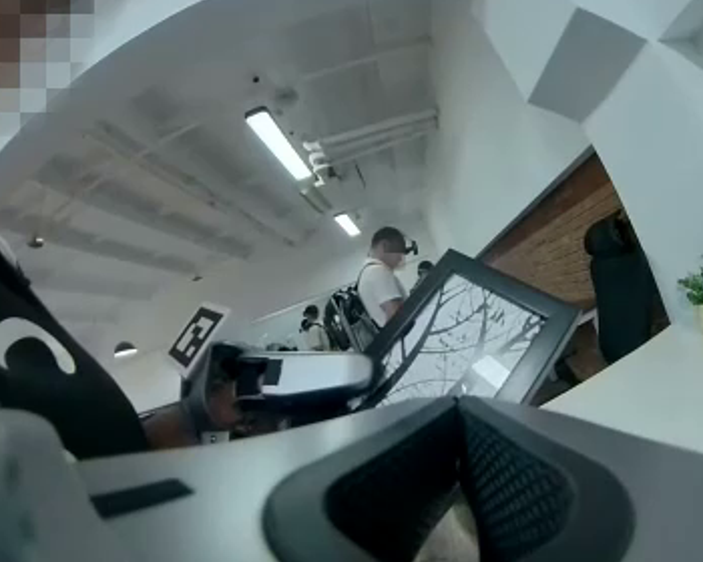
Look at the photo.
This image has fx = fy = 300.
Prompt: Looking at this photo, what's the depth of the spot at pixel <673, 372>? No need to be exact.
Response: 0.4 metres

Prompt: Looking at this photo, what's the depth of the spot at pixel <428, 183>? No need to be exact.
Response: 4.2 metres

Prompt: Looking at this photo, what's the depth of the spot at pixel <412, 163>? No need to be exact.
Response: 4.0 metres

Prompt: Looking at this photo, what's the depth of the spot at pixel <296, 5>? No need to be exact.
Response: 0.9 metres

